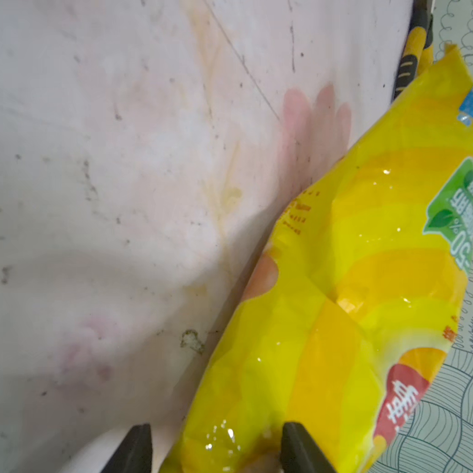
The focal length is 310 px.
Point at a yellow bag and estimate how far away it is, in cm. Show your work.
Pixel: (354, 285)
Opposite edges: (252, 273), (439, 368)
Span in the image = sqrt((439 - 252)^2 + (368 - 273)^2) = 210 px
Actual span: about 8.6 cm
Depth = focal length * actual span / span in the image = 310 * 8.6 / 210 = 12.7 cm
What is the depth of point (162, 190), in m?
0.100
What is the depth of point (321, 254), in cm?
12.0
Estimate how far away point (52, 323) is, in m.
0.081
